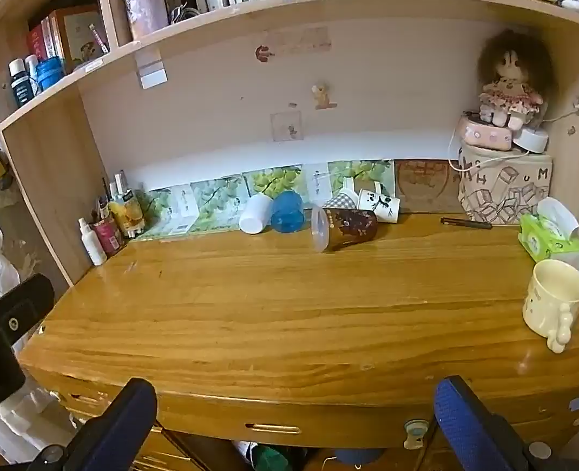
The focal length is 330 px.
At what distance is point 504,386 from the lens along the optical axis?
0.319 metres

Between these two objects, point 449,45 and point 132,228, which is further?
point 132,228

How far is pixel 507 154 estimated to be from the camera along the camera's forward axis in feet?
1.820

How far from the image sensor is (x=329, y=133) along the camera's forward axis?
2.431 ft

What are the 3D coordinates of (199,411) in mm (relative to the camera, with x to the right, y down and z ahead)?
(-137, 256, 434)

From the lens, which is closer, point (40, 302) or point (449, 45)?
point (40, 302)

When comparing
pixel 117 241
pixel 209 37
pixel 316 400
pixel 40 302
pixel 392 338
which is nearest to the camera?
pixel 40 302

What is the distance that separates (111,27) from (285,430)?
0.678 meters

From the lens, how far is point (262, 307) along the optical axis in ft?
1.746

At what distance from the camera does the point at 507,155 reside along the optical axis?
53.9cm

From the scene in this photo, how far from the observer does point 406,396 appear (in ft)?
1.136

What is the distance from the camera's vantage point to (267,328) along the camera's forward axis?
0.491m

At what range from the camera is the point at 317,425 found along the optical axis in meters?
0.400

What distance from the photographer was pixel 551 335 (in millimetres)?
333

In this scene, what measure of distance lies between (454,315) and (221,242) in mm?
514

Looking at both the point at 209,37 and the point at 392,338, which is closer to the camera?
the point at 392,338

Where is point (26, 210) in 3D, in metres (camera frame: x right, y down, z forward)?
(-0.653, -0.091, 0.646)

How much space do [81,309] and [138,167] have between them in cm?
42.2

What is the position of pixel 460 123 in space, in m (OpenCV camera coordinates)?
(0.359, -0.252, 0.622)

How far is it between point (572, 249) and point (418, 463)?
1.595 feet

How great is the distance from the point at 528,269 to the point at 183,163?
2.700ft

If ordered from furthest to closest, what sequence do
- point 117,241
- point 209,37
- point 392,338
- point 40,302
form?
point 117,241 → point 209,37 → point 392,338 → point 40,302

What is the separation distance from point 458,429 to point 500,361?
364mm
